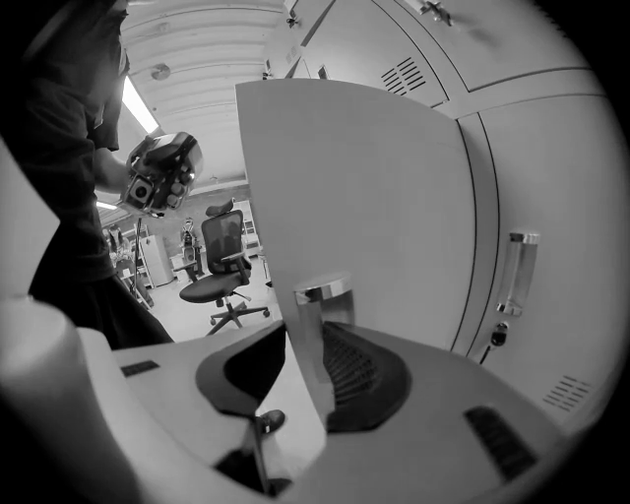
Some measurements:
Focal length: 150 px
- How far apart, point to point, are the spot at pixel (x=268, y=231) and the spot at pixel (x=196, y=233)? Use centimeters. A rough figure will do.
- ~455 cm
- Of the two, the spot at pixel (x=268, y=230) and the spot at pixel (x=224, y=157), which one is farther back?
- the spot at pixel (x=224, y=157)
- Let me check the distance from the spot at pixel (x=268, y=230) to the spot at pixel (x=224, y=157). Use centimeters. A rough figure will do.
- ~426 cm
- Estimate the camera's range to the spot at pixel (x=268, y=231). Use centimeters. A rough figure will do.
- ~10 cm
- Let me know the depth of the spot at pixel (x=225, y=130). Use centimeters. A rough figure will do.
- ~211 cm
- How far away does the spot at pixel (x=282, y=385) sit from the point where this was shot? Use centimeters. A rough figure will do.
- ~68 cm
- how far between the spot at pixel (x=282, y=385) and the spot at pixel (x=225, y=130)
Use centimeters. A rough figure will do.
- ~365 cm
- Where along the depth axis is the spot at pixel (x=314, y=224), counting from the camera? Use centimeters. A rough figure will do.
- ~11 cm
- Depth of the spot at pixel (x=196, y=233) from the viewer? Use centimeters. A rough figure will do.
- ~347 cm
